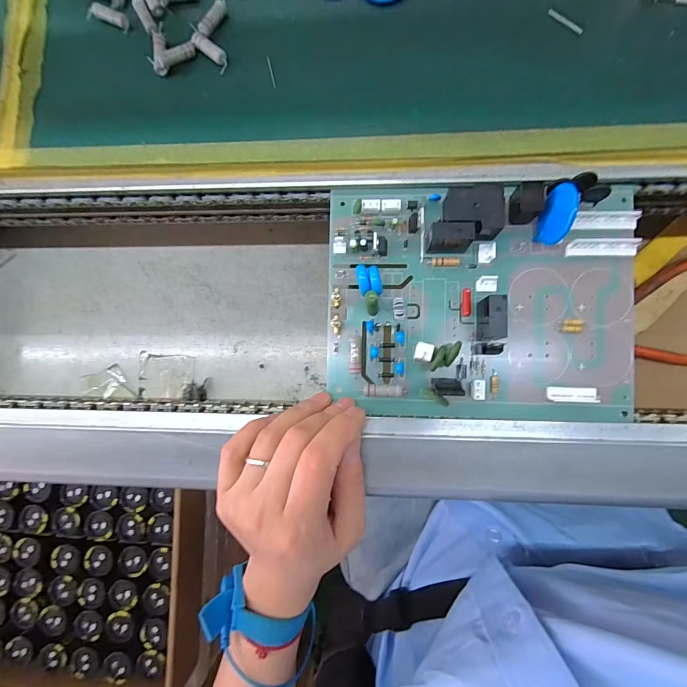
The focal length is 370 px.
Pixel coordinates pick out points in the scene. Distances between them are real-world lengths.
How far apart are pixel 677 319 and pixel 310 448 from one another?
391 millimetres

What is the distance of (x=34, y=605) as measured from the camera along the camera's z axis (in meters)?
0.427

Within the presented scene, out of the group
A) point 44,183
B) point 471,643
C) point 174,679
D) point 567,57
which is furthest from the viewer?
point 174,679

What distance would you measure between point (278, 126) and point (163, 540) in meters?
0.440

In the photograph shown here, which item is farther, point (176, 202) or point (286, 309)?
point (286, 309)

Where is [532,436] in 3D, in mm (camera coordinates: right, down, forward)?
(111, 55, 215)

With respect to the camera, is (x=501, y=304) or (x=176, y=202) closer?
(x=501, y=304)

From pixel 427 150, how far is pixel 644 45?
0.148 meters

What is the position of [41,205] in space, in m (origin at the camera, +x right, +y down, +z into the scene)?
(-0.216, -0.098, 0.268)

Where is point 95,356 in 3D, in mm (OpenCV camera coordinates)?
(-242, 14, 361)

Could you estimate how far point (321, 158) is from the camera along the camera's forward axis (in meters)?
0.231

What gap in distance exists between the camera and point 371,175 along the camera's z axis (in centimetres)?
23.7

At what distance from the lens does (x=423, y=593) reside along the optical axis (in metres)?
0.308

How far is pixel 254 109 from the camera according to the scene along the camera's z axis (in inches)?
9.67

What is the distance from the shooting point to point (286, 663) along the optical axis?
250 millimetres

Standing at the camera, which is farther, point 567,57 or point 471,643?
point 567,57

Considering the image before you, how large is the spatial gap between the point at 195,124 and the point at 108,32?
0.094 meters

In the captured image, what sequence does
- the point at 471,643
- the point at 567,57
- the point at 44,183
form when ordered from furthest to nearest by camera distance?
the point at 44,183 → the point at 567,57 → the point at 471,643

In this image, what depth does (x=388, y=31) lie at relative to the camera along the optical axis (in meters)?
0.244

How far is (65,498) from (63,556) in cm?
6.7

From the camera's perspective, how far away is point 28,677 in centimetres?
41.7

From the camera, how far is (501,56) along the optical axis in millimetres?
237

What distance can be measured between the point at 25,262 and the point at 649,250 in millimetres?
587
